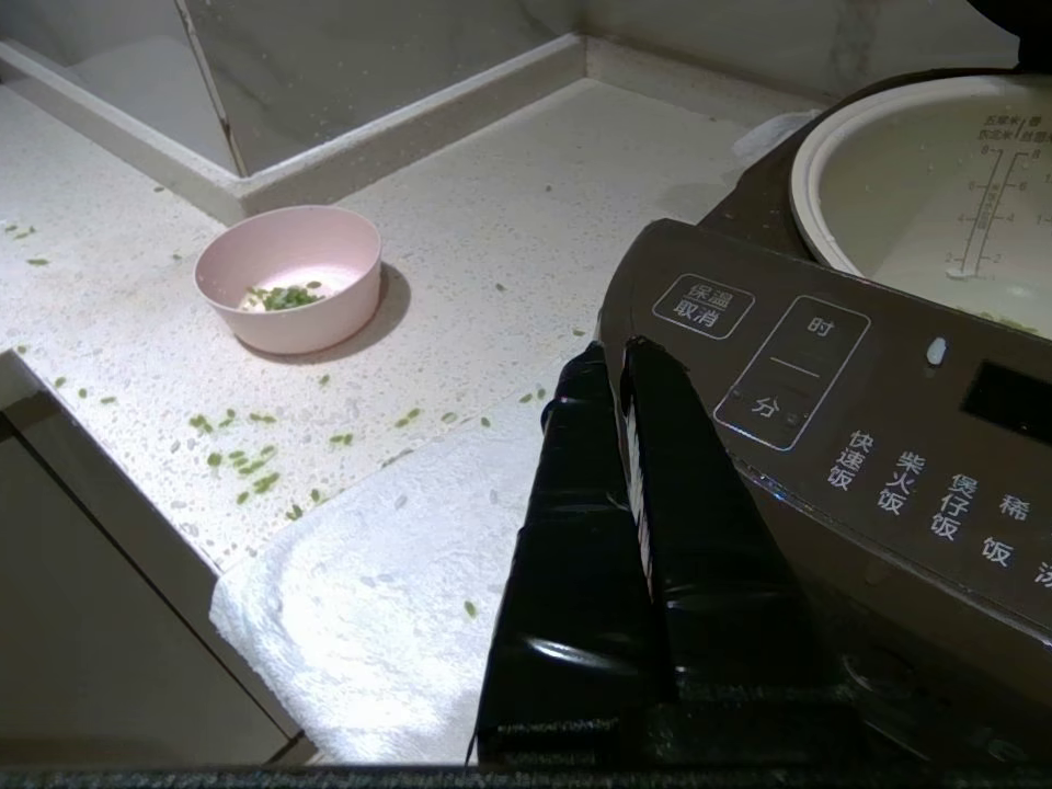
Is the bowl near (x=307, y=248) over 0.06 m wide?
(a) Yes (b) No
a
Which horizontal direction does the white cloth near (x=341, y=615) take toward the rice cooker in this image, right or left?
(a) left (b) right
b
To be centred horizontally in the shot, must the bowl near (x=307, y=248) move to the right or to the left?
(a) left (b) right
b
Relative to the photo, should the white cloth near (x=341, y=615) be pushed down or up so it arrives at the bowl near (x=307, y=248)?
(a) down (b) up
b
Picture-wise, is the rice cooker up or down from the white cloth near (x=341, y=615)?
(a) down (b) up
b
